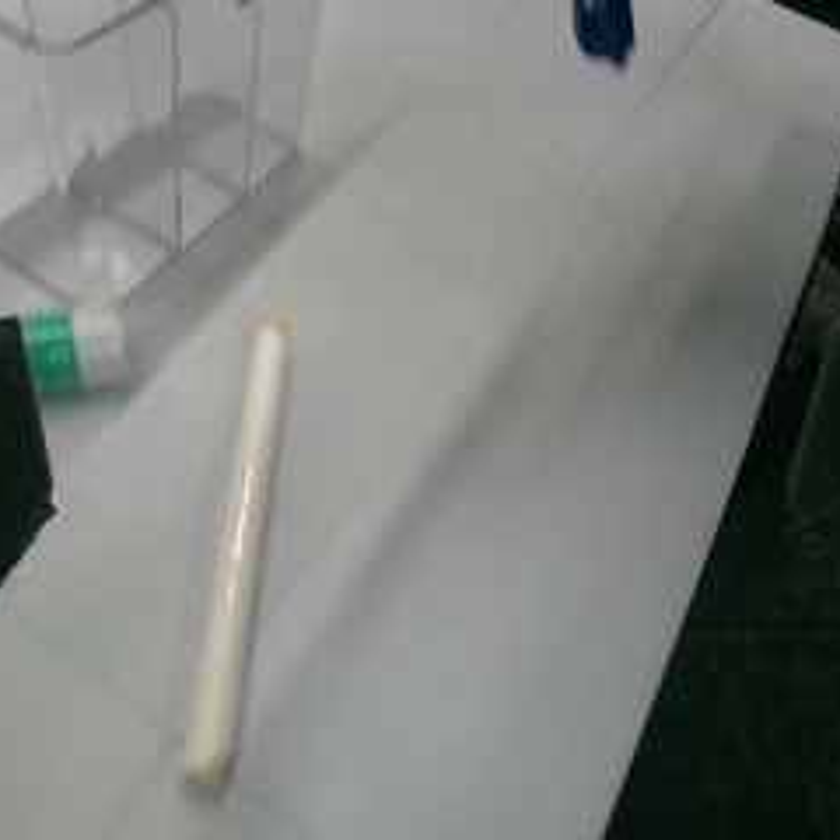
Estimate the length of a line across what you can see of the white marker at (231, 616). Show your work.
Actual size ≈ 14.3 cm
Edges: (203, 786), (280, 324)
Apparent size = √((280 - 203)² + (786 - 324)²) = 468 px
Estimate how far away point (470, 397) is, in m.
0.273
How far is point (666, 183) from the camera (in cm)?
36.5
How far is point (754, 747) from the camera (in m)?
0.221
